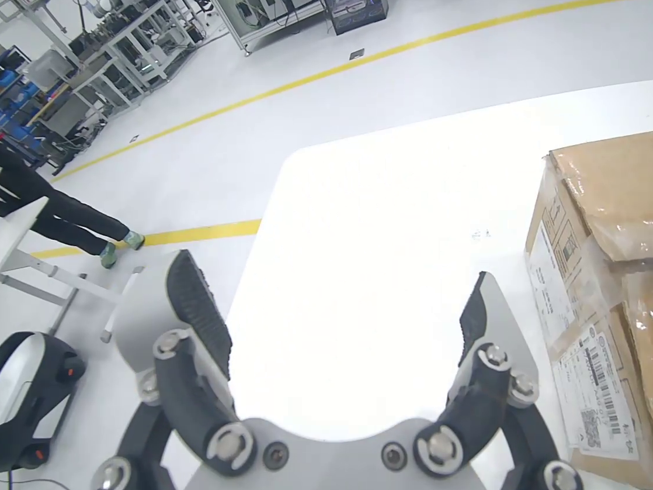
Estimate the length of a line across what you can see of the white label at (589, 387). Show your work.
Physical size ≈ 8.7 cm
Endpoints: (578, 339), (606, 456)
Size in pixels = √((606 − 578)² + (456 − 339)²) = 120 px
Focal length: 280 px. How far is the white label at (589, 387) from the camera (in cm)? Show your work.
Distance = focal length × physical size ÷ size in pixels = 280 × 8.7 ÷ 120 = 20.3 cm
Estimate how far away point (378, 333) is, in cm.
37.6
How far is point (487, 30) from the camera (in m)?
1.62
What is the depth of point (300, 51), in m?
2.48
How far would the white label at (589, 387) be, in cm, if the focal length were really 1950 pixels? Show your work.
Distance = focal length × physical size ÷ size in pixels = 1950 × 8.7 ÷ 120 = 141.4 cm
